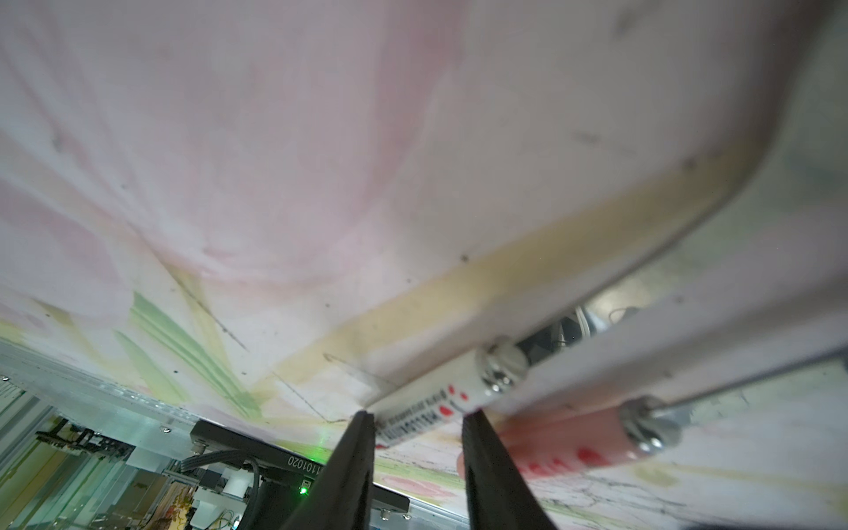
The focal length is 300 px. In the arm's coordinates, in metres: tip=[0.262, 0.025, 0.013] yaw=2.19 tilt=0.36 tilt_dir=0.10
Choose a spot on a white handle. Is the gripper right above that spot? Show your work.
White handle: at (430, 403)
Going straight down, the gripper lands at: (423, 409)
Offset right in the picture ≈ 0.003 m
Offset up in the picture ≈ 0.031 m
Picture right, in the arm's axes = (cos(yaw), sin(yaw)) = (cos(2.19), sin(2.19)) = (-0.580, 0.814)
Picture up, in the arm's axes = (-sin(yaw), cos(yaw)) = (-0.814, -0.580)
Move = offset right × picture right + offset up × picture up = 0.003 × (-0.580, 0.814) + 0.031 × (-0.814, -0.580) = (-0.027, -0.016) m
New position = tip + move = (0.262, 0.025) + (-0.027, -0.016) = (0.235, 0.009) m
Distance to move = √((-0.027)² + (-0.016)²) = 0.031 m
Lined up (within 0.02 m)? 0.031 ≥ 0.02, so no
